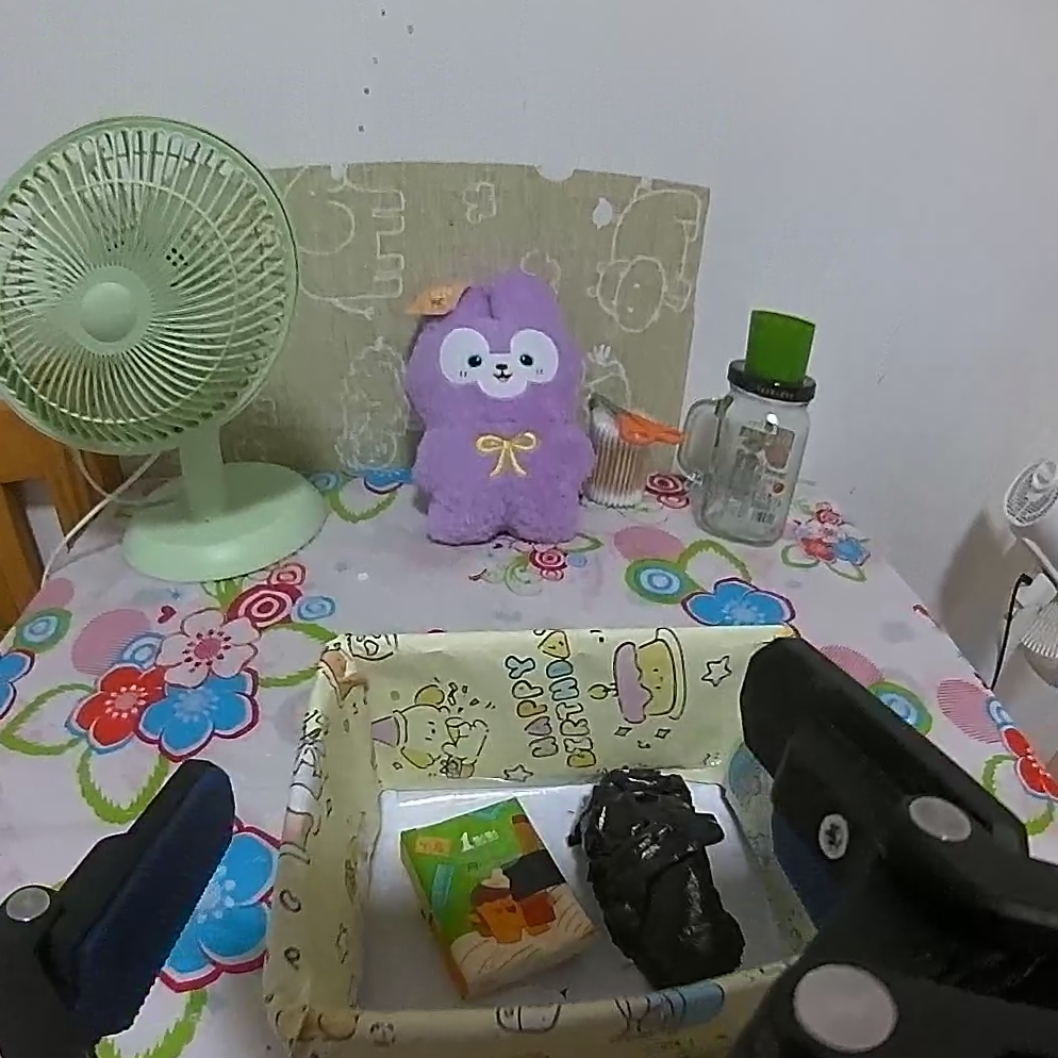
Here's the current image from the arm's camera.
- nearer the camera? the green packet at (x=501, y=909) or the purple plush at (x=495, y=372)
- The green packet
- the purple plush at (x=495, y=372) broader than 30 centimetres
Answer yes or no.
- No
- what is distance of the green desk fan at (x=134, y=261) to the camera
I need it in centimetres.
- 28.5 centimetres
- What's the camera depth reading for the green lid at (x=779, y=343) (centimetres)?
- 43.4 centimetres
